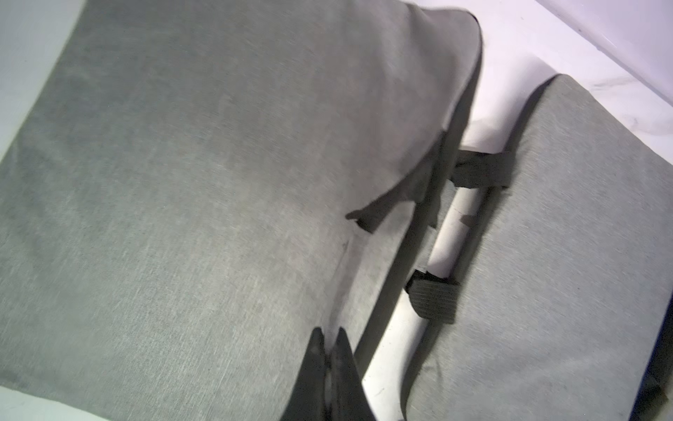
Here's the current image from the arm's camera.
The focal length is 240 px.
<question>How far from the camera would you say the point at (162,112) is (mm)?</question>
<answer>It's about 203 mm away.</answer>
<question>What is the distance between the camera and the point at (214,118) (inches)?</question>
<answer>It's about 8.2 in away.</answer>
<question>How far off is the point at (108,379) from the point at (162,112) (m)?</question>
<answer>Somewhere around 0.212 m.</answer>
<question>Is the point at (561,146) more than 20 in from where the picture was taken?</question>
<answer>No.</answer>
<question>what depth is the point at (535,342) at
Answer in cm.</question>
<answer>26.1 cm from the camera.</answer>
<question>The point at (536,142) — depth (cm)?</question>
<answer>25.9 cm from the camera.</answer>
